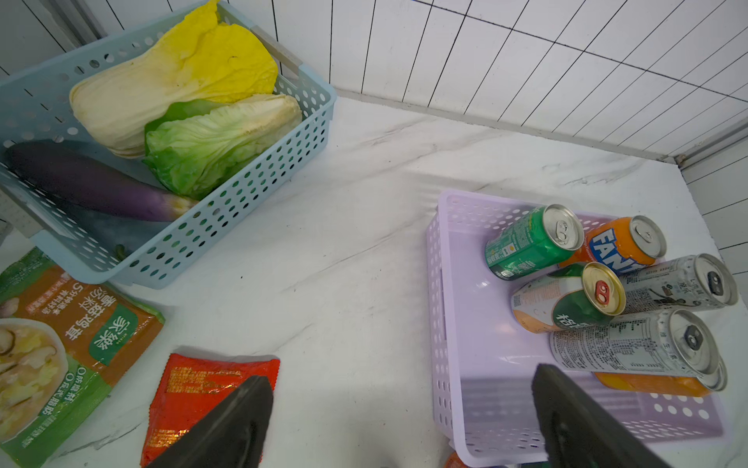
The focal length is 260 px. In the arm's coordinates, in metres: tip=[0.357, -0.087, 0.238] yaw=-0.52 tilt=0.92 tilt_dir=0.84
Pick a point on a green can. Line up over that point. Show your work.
Green can: pixel (544, 238)
Where the gripper would land: (333, 368)
Error right in the image: about 0.205 m
Error up in the image: about 0.119 m
Image right, in the arm's axes = (cos(yaw), sin(yaw)) = (cos(-0.52), sin(-0.52)) = (0.868, -0.497)
Image up, in the arm's axes = (-sin(yaw), cos(yaw)) = (0.497, 0.868)
Move = error right * image right + error up * image up = 0.205 * (0.868, -0.497) + 0.119 * (0.497, 0.868) = (0.237, 0.001) m
New position = tip + move = (0.357, -0.087) + (0.237, 0.001) = (0.594, -0.086) m
Distance to move = sqrt(0.237^2 + 0.001^2) = 0.237 m
Lined up before the move (within 0.02 m)? 0.237 >= 0.02, so no
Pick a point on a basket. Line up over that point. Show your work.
Basket: pixel (79, 236)
Where the gripper would land: (333, 368)
Error right in the image: about -0.245 m
Error up in the image: about 0.106 m
Image right, in the arm's axes = (cos(yaw), sin(yaw)) = (cos(-0.52), sin(-0.52)) = (0.868, -0.497)
Image up, in the arm's axes = (-sin(yaw), cos(yaw)) = (0.497, 0.868)
Move = error right * image right + error up * image up = -0.245 * (0.868, -0.497) + 0.106 * (0.497, 0.868) = (-0.160, 0.214) m
New position = tip + move = (0.357, -0.087) + (-0.160, 0.214) = (0.197, 0.127) m
Distance to move = sqrt((-0.160)^2 + 0.214^2) = 0.267 m
Lined up before the move (within 0.02 m)? 0.267 >= 0.02, so no
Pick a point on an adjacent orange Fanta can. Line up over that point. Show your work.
Adjacent orange Fanta can: pixel (627, 242)
Where the gripper would land: (333, 368)
Error right in the image: about 0.324 m
Error up in the image: about 0.126 m
Image right, in the arm's axes = (cos(yaw), sin(yaw)) = (cos(-0.52), sin(-0.52)) = (0.868, -0.497)
Image up, in the arm's axes = (-sin(yaw), cos(yaw)) = (0.497, 0.868)
Move = error right * image right + error up * image up = 0.324 * (0.868, -0.497) + 0.126 * (0.497, 0.868) = (0.344, -0.052) m
New position = tip + move = (0.357, -0.087) + (0.344, -0.052) = (0.701, -0.139) m
Distance to move = sqrt(0.344^2 + (-0.052)^2) = 0.348 m
Lined up before the move (within 0.02 m)? 0.348 >= 0.02, so no
